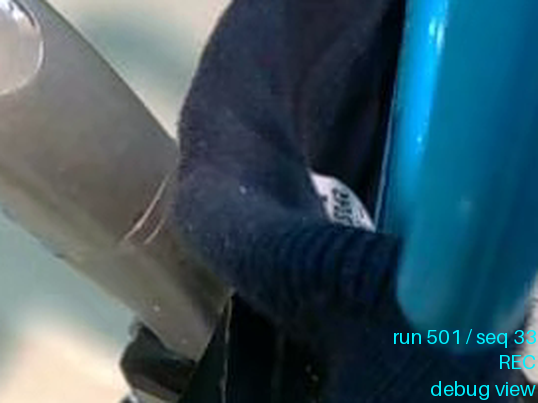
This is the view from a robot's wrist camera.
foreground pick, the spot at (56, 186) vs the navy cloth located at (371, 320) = the navy cloth located at (371, 320)
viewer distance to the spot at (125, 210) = 15.6 inches
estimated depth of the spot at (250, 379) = 2.8 inches
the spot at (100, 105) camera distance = 14.6 inches
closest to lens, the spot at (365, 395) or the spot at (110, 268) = the spot at (365, 395)
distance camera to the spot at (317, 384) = 2.7 inches
